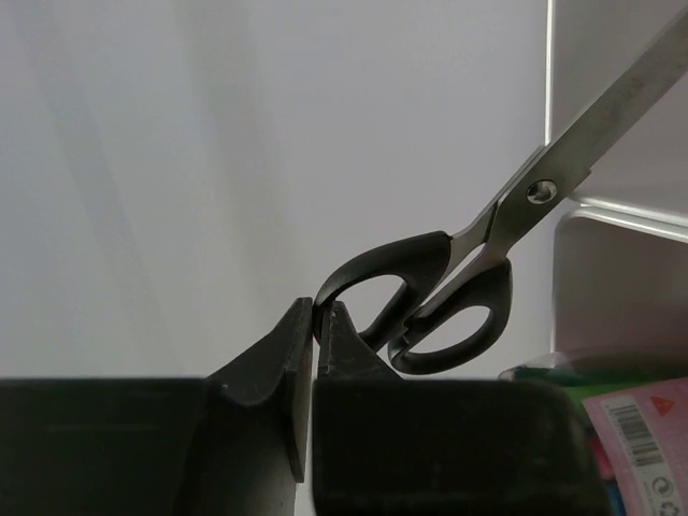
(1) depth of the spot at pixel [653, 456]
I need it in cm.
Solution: 8.5 cm.
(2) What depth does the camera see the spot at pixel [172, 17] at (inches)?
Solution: 16.4 in.
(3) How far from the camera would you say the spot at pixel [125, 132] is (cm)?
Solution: 46.4 cm.
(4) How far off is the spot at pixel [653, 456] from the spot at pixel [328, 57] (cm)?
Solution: 42.0 cm.
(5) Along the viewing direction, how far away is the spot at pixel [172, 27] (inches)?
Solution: 16.6 in.
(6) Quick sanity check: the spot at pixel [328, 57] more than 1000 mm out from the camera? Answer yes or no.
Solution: No.
